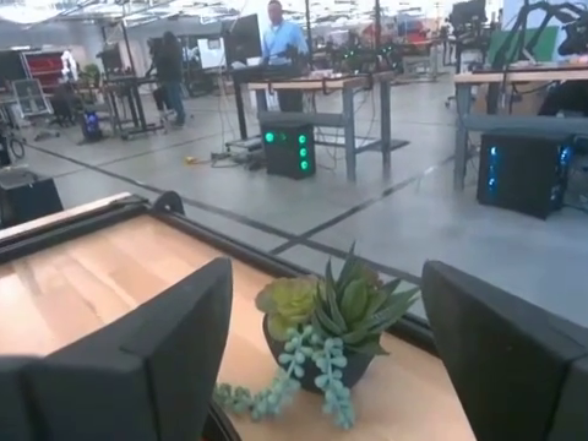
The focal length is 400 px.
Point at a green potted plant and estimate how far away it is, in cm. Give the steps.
Pixel: (331, 314)
Edges: (277, 414), (356, 258)
Apparent size = sqrt((356 - 277)^2 + (414 - 258)^2) = 175 px
True size ≈ 13.6 cm
Distance from the camera = focal length * true size / apparent size = 400 * 13.6 / 175 = 31.1 cm
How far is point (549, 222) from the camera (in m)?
2.314
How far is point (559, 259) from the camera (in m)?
1.963
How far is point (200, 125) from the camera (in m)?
4.752
